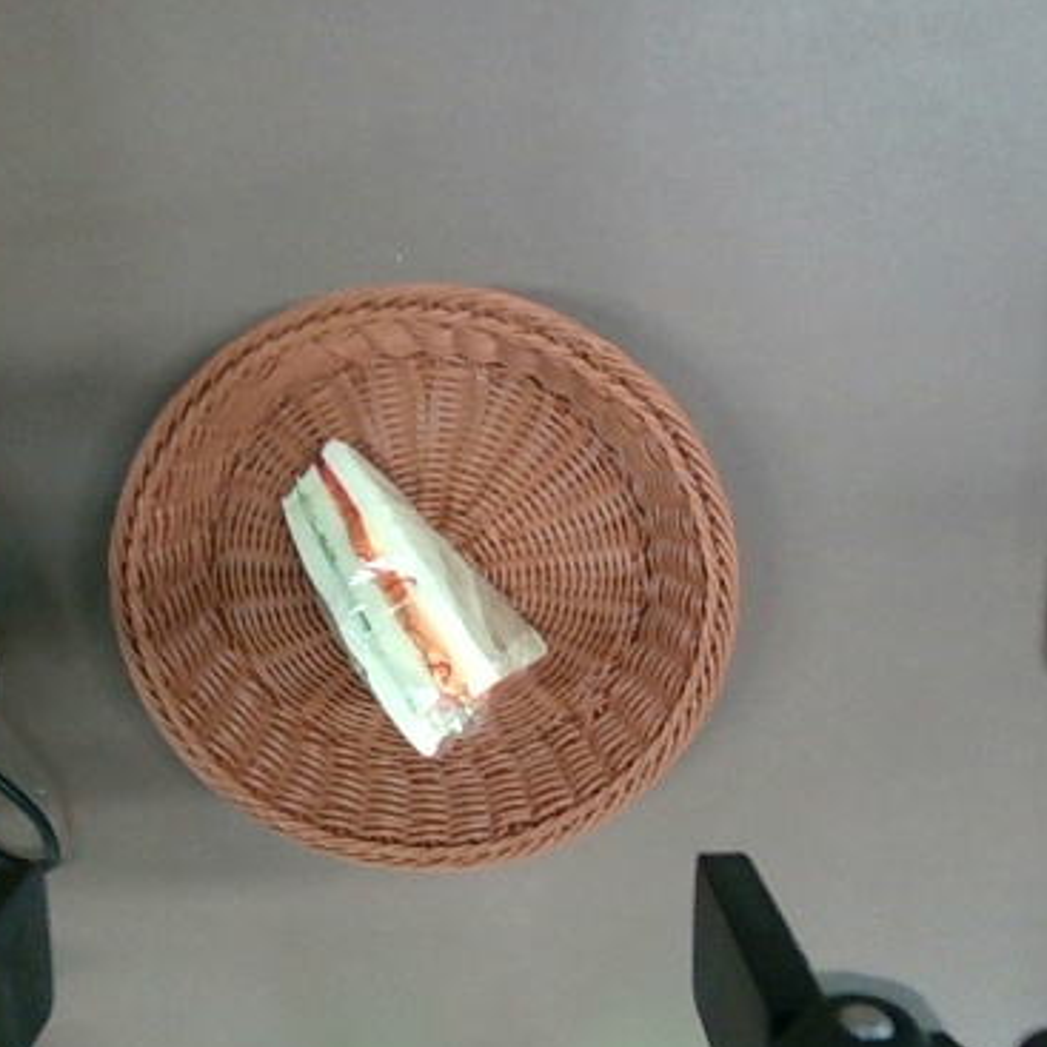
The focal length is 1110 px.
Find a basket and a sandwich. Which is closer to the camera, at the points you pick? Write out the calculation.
Basket: at (203, 668), depth: about 55.6 cm
Sandwich: at (400, 594), depth: about 47.9 cm
Comparison: 47.9 < 55.6
Answer: sandwich
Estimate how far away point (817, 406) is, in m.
0.549
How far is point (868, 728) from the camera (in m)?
0.604
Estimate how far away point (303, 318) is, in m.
0.480
